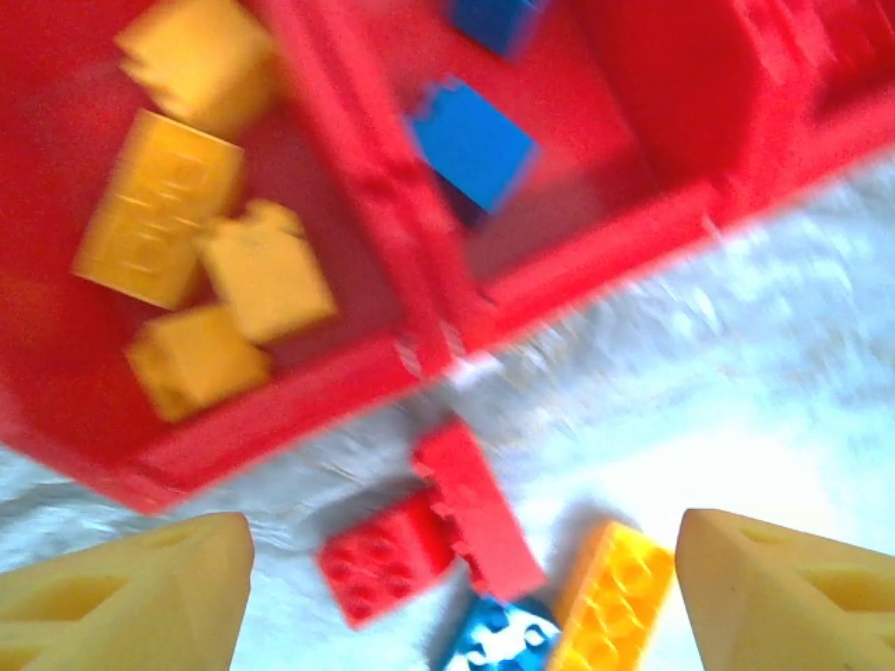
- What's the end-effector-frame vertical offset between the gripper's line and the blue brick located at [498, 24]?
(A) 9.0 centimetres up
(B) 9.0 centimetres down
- (A)
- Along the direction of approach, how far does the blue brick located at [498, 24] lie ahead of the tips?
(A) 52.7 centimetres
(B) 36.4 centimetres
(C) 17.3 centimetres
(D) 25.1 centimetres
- (C)
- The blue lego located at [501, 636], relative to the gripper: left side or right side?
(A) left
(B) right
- (B)
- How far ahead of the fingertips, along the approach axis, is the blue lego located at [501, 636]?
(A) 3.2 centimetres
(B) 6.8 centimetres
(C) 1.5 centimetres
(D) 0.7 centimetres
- (B)
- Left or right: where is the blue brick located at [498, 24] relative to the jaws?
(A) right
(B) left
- (A)
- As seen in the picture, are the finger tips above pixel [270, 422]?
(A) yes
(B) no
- (B)
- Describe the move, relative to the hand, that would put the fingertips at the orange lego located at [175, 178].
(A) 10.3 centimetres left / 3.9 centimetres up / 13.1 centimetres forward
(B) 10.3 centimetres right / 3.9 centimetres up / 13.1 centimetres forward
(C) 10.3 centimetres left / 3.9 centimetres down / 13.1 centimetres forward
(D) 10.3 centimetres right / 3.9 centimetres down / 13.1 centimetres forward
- (A)
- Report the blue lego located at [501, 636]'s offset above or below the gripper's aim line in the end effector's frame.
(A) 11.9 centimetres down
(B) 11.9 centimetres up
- (A)
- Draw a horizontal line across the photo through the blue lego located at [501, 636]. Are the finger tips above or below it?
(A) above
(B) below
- (A)
